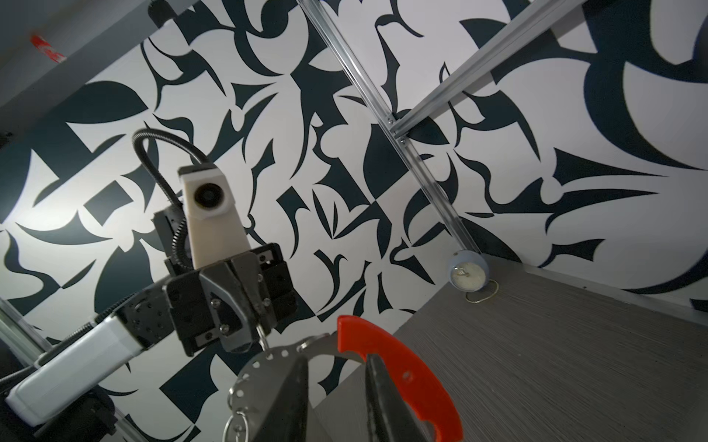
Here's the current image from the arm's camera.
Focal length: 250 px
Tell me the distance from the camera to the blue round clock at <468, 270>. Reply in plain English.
I'd estimate 55.6 cm.

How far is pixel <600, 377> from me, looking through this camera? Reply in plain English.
I'd estimate 32.6 cm.

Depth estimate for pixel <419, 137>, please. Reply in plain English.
63.8 cm from the camera.

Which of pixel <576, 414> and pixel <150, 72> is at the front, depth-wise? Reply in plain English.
Pixel <576, 414> sits closer.

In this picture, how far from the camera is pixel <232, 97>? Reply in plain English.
Roughly 63.5 cm.

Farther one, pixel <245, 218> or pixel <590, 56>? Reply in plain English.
Pixel <245, 218> is further away.

